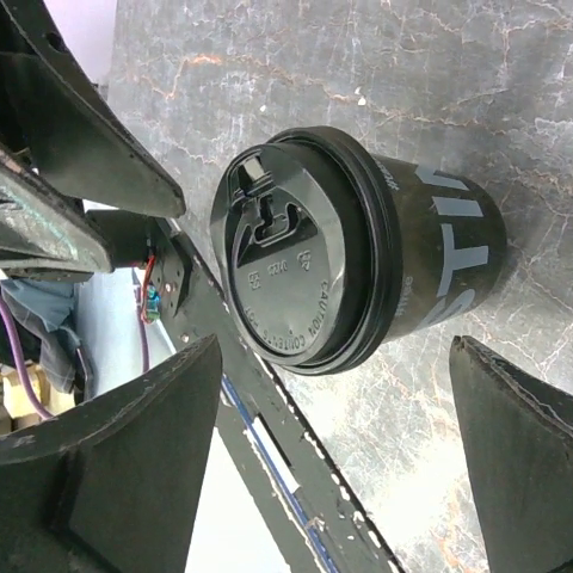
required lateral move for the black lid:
left
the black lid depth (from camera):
0.173 m
